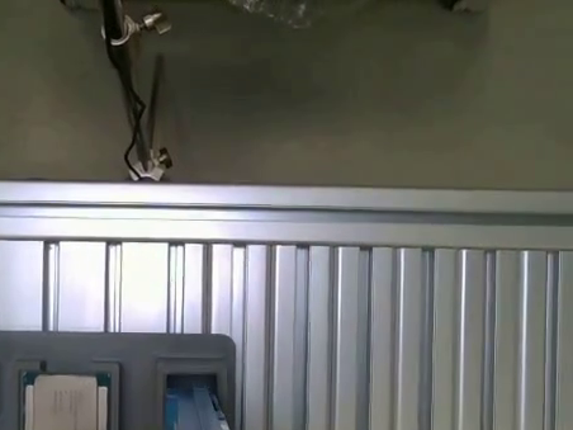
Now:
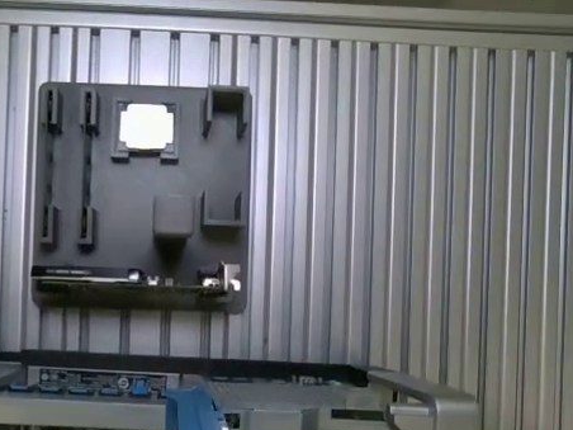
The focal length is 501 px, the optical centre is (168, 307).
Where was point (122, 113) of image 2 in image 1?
[28, 388]
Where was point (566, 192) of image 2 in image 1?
out of view
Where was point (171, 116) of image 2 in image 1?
[105, 392]
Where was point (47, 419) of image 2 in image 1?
out of view
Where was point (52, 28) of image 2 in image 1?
out of view
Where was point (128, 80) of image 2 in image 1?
[42, 321]
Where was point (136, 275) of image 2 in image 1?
out of view
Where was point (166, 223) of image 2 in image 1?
out of view
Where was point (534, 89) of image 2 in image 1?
out of view
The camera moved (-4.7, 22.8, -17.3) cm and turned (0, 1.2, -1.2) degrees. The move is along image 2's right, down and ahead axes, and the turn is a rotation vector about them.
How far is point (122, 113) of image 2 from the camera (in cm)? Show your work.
Match in image 1: (28, 388)
Lens distortion: small
Without the rotation = (28, 388) rotated by (0, -1.2, 1.2) degrees = (15, 385)
Disparity in y = 385 - 113 = 272 px
Pixels from centre = 385 - 307 = 78 px
Depth = (focal length * move down - pixels from centre * move ahead) / disparity = (501 * 22.8 - 78 * (-17.3)) / 272 = (11422.8 - (-1349.4)) / 272 = 12772.2 / 272 = 47.0 cm
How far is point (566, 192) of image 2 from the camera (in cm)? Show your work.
Match in image 1: out of view, so can't triangulate
Depth by eye ~ 49.4 cm
